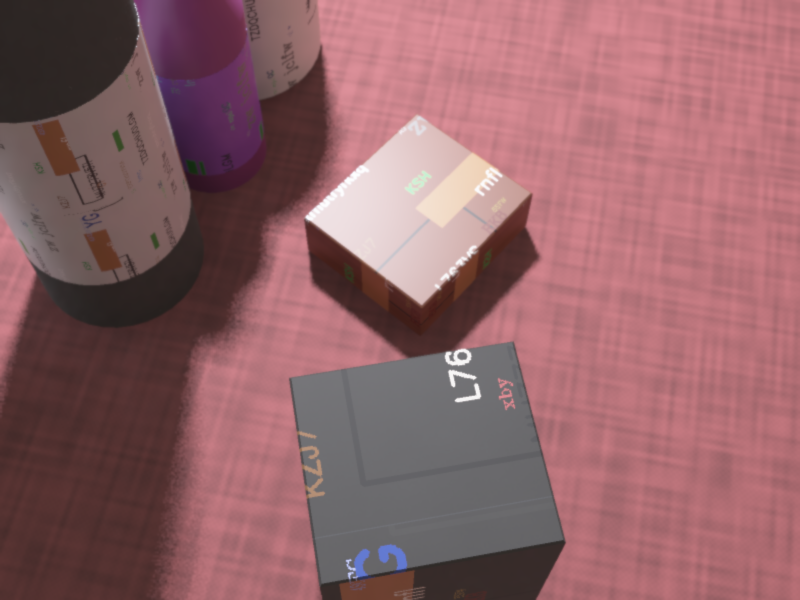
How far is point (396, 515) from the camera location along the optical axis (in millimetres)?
316

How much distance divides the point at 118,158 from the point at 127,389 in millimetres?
124

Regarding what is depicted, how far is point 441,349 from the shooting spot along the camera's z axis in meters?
0.484

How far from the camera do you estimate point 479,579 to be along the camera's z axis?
33.4 cm

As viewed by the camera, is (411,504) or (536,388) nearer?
(411,504)

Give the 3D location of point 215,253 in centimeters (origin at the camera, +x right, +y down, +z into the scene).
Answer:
(-8.7, -2.2, 50.7)

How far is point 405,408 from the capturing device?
1.090ft

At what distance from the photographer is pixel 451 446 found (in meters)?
0.327

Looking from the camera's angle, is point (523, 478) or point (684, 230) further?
point (684, 230)

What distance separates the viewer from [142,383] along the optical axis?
1.557 feet

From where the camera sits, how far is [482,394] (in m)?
0.335

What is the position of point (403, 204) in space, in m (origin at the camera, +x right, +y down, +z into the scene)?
(0.002, -0.043, 0.486)

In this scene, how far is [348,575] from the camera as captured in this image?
12.11 inches

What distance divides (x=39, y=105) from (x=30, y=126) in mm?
11

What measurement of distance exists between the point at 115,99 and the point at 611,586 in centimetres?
26.8

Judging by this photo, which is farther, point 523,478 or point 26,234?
point 26,234

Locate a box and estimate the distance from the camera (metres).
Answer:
[417, 223], 0.481 metres

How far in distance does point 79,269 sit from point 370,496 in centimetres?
18.7
